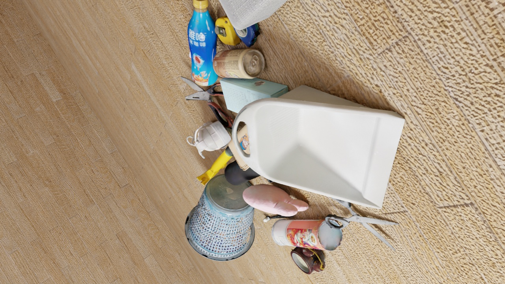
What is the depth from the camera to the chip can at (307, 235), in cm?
89.0
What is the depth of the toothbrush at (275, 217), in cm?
102.9
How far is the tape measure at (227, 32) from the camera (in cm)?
74.7
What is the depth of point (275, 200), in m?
0.86
